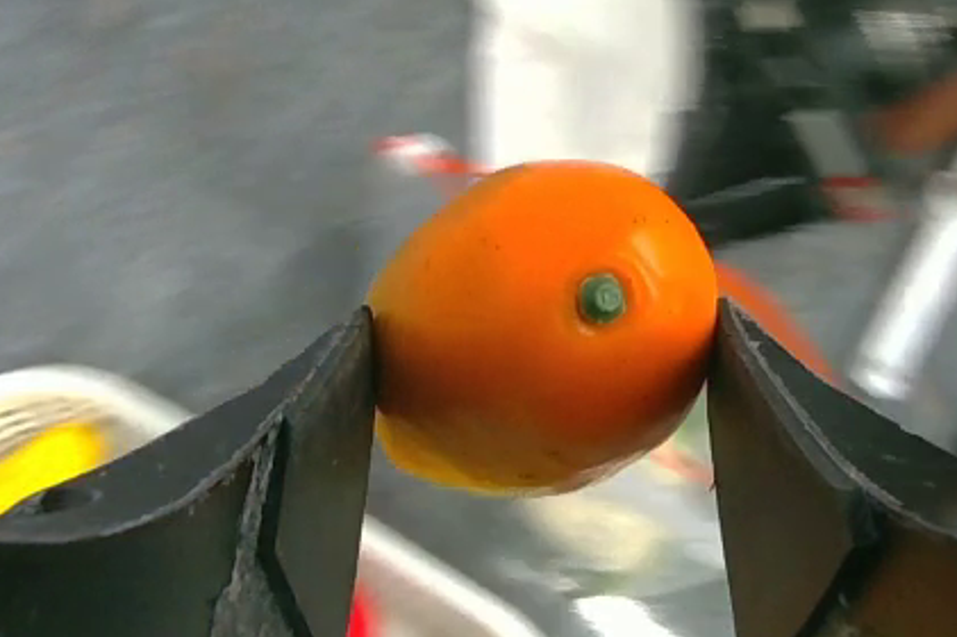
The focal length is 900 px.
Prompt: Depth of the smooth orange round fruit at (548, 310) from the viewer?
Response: 12.3cm

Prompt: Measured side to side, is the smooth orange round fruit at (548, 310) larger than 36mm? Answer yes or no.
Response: Yes

